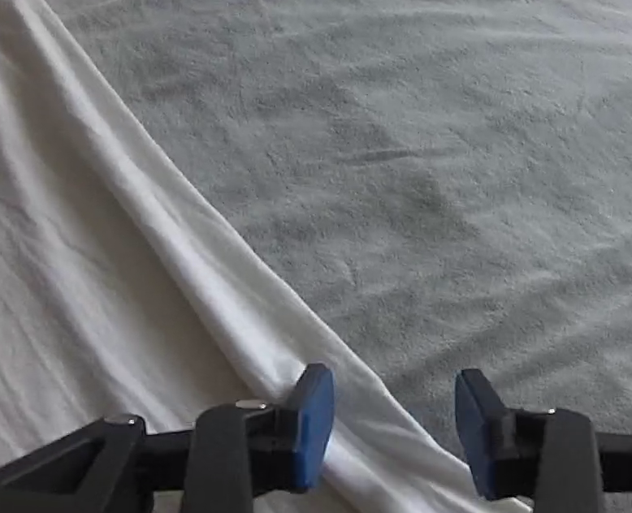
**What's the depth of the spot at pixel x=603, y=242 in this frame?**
I'd estimate 230 mm.

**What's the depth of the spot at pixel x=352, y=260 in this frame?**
I'd estimate 207 mm.

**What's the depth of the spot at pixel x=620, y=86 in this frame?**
I'd estimate 316 mm.

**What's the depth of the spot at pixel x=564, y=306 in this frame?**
I'd estimate 206 mm.

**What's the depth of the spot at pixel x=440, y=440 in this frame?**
I'd estimate 166 mm.

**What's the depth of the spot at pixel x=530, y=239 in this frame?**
I'd estimate 225 mm.

